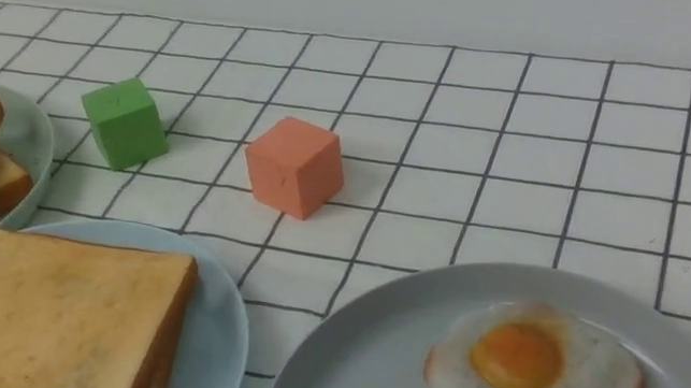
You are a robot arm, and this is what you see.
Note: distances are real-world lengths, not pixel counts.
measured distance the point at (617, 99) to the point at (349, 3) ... 182 millimeters.
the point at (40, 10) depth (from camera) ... 734 millimeters.
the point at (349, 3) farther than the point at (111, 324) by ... 230 millimeters.
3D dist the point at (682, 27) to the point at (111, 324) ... 366 millimeters.
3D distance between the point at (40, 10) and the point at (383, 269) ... 396 millimeters.
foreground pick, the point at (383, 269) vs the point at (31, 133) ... The point at (383, 269).
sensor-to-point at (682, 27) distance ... 570 millimeters.
